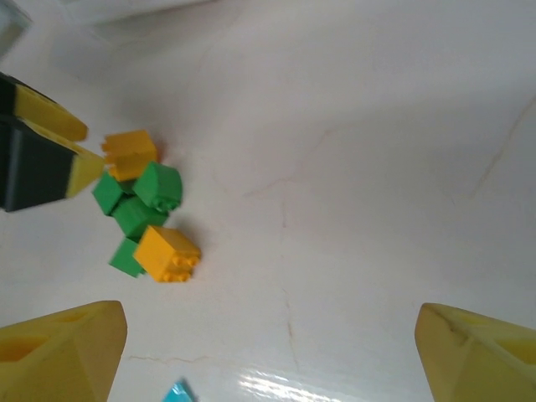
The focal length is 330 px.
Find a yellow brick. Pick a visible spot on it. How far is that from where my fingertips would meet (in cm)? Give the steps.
Where the fingertips would meet: pixel (271, 318), depth ≈ 9.4 cm
Yellow brick: pixel (166, 255), depth ≈ 26.0 cm
Ahead = object depth - fingertip depth = 26.0 - 9.4 = 16.6 cm
Right of the fingertips ≈ -8.0 cm
Down from the fingertips ≈ 0.9 cm
Straight-line distance = √(ahead² + right² + down²) = √(16.6² + (-8.0)² + 0.9²) = 18.4 cm
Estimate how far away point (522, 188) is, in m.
0.18
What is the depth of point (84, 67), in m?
0.45
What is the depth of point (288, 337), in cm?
23.0
